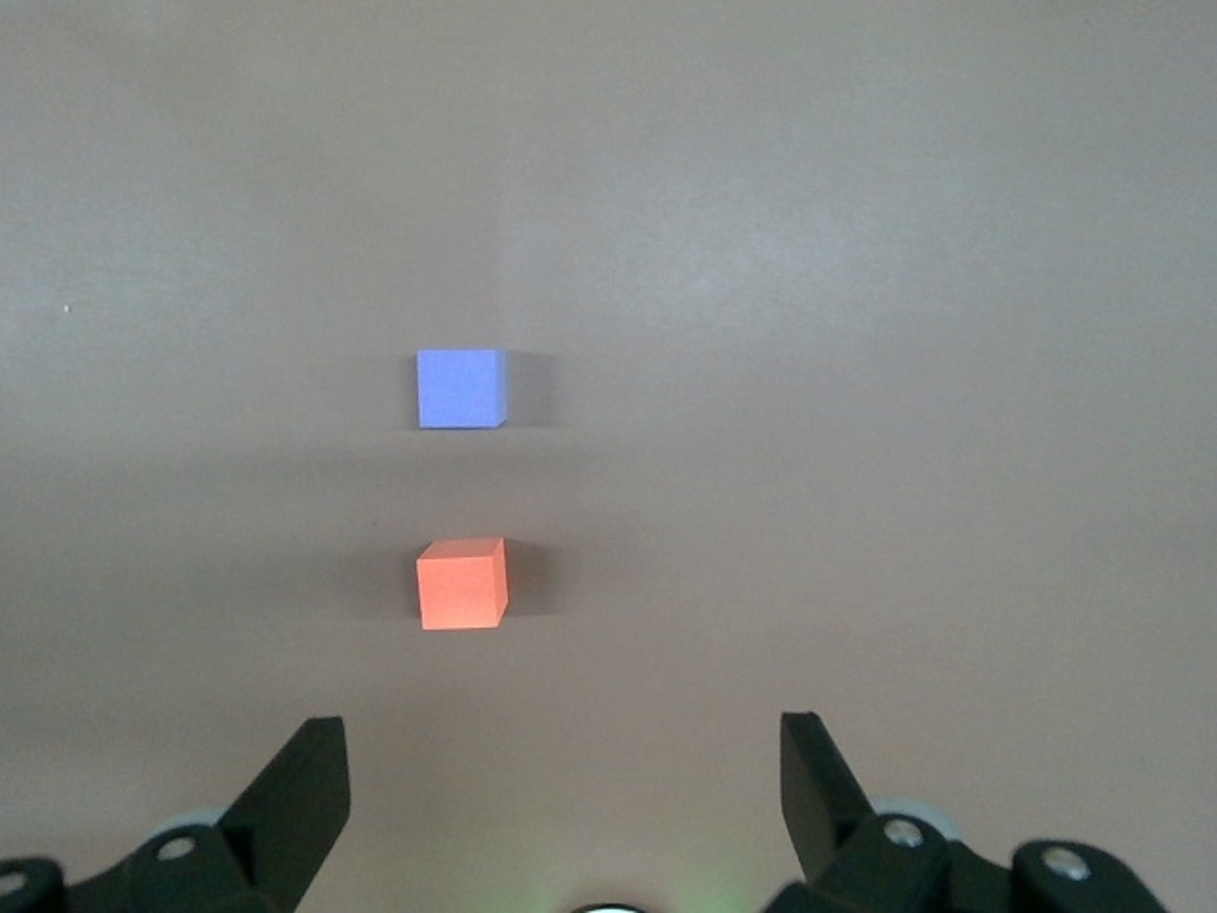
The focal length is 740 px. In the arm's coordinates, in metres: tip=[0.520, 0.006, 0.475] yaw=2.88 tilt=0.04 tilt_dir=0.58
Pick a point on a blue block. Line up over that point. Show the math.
Blue block: pixel (463, 381)
Going straight down, the gripper lands at: (611, 446)
Gap right in the image ≈ -0.112 m
Gap up in the image ≈ 0.060 m
Image right, in the arm's axes = (cos(yaw), sin(yaw)) = (cos(2.88), sin(2.88)) = (-0.966, 0.259)
Image up, in the arm's axes = (-sin(yaw), cos(yaw)) = (-0.259, -0.966)
Move = gap right * image right + gap up * image up = -0.112 * (-0.966, 0.259) + 0.060 * (-0.259, -0.966) = (0.093, -0.087) m
Target = tip + move = (0.520, 0.006) + (0.093, -0.087) = (0.613, -0.081) m
Distance to move = sqrt(0.093^2 + (-0.087)^2) = 0.127 m
Lined up before moving (within 0.02 m)? 0.127 >= 0.02, so no
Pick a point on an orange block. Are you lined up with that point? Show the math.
Orange block: pixel (463, 571)
Going straight down, the gripper lands at: (611, 446)
Gap right in the image ≈ -0.120 m
Gap up in the image ≈ -0.094 m
Image right, in the arm's axes = (cos(yaw), sin(yaw)) = (cos(2.88), sin(2.88)) = (-0.966, 0.259)
Image up, in the arm's axes = (-sin(yaw), cos(yaw)) = (-0.259, -0.966)
Move = gap right * image right + gap up * image up = -0.120 * (-0.966, 0.259) + (-0.094) * (-0.259, -0.966) = (0.140, 0.060) m
Target = tip + move = (0.520, 0.006) + (0.140, 0.060) = (0.660, 0.066) m
Distance to move = sqrt(0.140^2 + 0.060^2) = 0.152 m
Lined up (within 0.02 m)? 0.152 >= 0.02, so no
